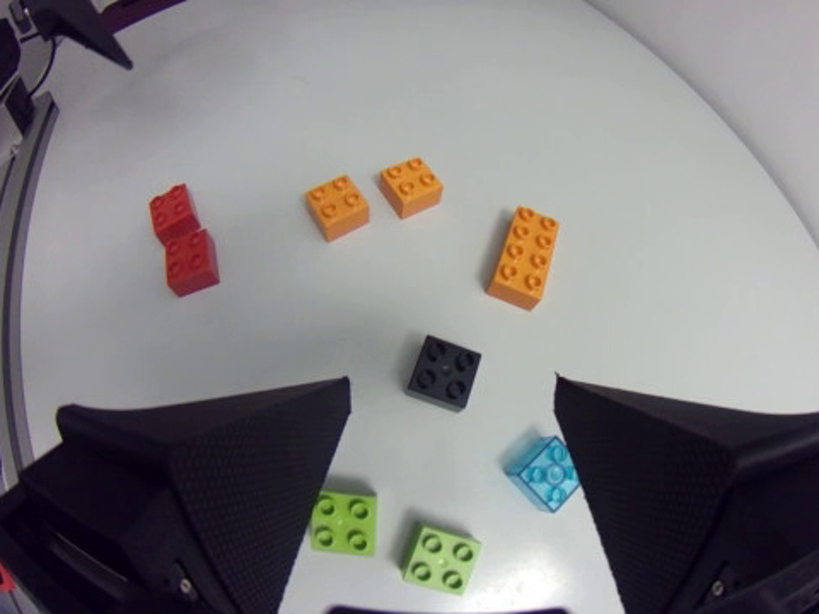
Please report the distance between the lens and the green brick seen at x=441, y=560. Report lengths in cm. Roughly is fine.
Somewhere near 15 cm.
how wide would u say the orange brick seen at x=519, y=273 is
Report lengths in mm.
Roughly 29 mm.
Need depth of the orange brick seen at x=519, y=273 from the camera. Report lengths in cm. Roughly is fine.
I'd estimate 23 cm.
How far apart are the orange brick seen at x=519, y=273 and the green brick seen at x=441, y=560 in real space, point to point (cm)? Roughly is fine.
It's about 16 cm.
